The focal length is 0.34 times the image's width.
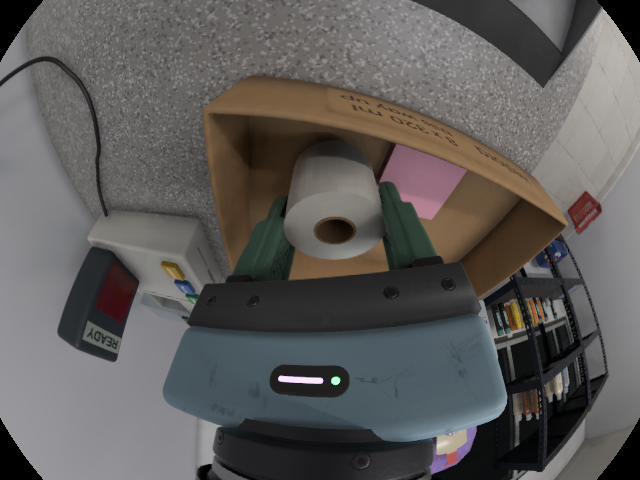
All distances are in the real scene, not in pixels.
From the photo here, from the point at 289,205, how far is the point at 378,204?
4.8 centimetres

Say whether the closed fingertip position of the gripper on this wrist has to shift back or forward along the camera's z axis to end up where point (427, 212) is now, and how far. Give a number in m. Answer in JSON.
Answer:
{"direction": "forward", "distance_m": 0.055}

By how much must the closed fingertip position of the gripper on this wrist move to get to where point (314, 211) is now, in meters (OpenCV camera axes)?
(-0.014, 0.009, -0.035)

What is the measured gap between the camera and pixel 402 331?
0.049m

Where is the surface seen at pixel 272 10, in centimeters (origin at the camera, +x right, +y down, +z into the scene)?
(-3.0, -14.7, 8.4)

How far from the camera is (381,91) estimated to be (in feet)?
0.430

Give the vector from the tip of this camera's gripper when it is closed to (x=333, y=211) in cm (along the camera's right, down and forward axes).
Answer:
(-0.4, 0.9, -3.6)

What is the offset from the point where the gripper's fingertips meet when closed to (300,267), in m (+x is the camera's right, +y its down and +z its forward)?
(-0.034, 0.057, 0.113)

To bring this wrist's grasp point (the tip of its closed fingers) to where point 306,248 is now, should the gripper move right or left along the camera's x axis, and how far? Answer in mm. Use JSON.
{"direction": "left", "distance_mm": 20}

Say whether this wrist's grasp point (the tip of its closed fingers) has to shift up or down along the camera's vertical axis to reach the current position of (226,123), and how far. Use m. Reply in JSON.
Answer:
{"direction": "up", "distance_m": 0.041}

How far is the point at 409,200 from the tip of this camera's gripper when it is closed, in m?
0.087

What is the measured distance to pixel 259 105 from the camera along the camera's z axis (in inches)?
3.23

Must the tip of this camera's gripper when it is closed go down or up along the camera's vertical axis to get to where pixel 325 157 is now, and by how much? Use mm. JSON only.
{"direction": "up", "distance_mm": 26}

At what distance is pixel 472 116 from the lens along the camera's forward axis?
134 millimetres

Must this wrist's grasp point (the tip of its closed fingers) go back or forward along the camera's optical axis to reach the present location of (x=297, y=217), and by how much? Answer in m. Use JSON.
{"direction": "back", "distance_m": 0.031}

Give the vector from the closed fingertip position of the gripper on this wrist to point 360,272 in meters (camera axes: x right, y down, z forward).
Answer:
(0.041, 0.065, 0.125)

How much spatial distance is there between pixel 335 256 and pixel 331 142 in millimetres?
77

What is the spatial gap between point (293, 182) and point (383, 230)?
62mm

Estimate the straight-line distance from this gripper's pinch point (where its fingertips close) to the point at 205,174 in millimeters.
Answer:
137

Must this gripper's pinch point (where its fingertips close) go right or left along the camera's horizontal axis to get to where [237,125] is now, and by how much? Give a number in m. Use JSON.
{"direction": "left", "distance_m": 0.064}
